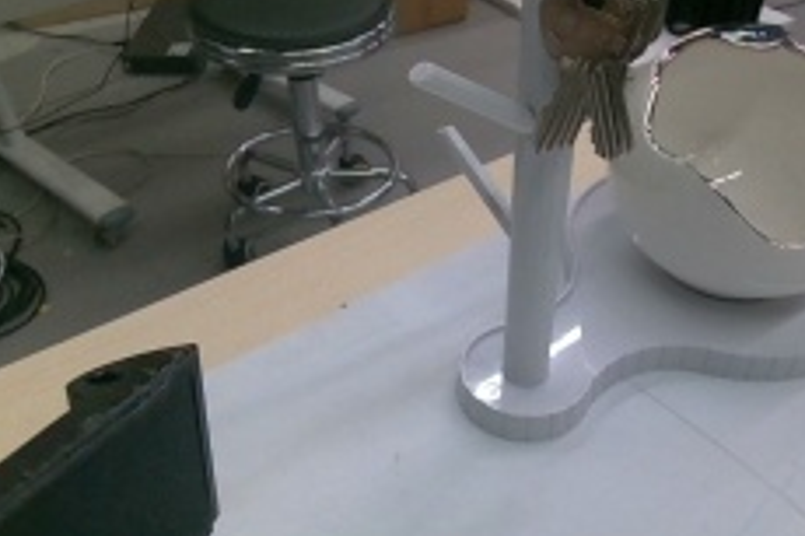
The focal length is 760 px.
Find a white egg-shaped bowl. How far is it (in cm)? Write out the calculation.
Position in the image: (761, 176)
Endpoints: (761, 26), (761, 296)
Size in the image = 296 - 26 = 270 px
Actual size ≈ 12.6 cm
Distance = focal length * actual size / size in the image = 760 * 12.6 / 270 = 35.5 cm
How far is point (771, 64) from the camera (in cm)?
36.7
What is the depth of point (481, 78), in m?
2.026
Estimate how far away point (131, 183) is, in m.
1.580
